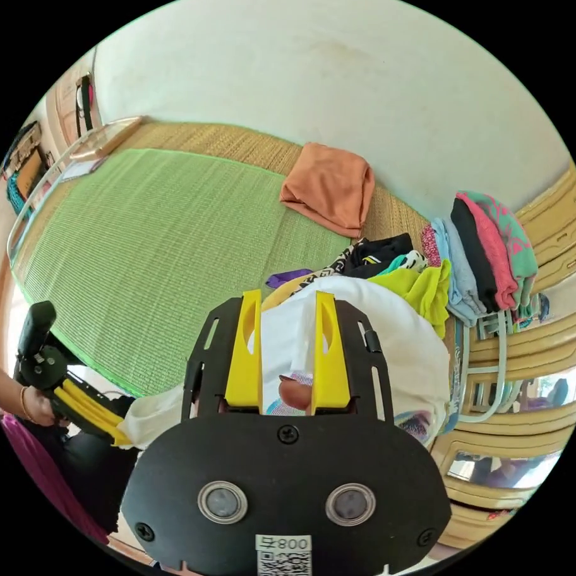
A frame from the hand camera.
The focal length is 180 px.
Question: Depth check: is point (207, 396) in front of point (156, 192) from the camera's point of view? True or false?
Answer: True

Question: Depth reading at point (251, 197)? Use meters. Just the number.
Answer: 0.453

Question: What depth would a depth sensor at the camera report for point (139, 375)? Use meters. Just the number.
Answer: 0.248

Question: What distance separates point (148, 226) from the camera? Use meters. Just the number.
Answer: 0.351

